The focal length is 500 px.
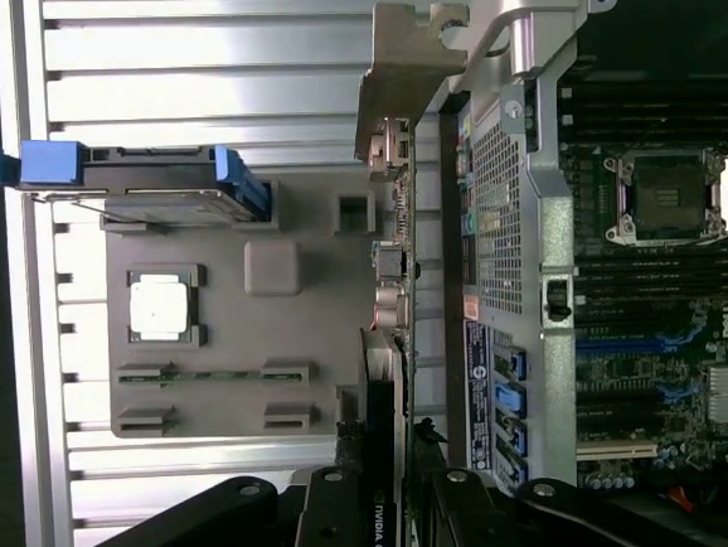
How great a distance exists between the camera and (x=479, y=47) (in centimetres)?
27.8

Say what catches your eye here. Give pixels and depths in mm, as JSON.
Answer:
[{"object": "gpu", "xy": [388, 357], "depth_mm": 143}]

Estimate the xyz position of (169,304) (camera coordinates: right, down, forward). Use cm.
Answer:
(-14.8, 2.3, 37.5)

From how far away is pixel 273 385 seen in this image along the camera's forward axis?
0.392 m

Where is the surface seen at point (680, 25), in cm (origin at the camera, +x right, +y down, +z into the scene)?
(18.4, -14.4, 28.9)

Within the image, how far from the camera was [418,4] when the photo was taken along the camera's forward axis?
1.316 ft

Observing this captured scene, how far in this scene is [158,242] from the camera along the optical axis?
38.8cm

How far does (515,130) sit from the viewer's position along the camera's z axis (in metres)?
0.251

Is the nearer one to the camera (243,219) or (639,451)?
(243,219)

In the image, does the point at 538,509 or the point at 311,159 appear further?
the point at 311,159

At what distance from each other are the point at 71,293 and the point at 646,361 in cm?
46.6

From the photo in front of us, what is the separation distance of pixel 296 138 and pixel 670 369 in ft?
1.159

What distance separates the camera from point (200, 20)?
39.8 cm

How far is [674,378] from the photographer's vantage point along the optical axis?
0.392 metres

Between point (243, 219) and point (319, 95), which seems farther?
point (319, 95)

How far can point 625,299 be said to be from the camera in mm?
389

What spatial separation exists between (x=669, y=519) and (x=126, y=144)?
0.504m

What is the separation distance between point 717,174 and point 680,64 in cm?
9.1
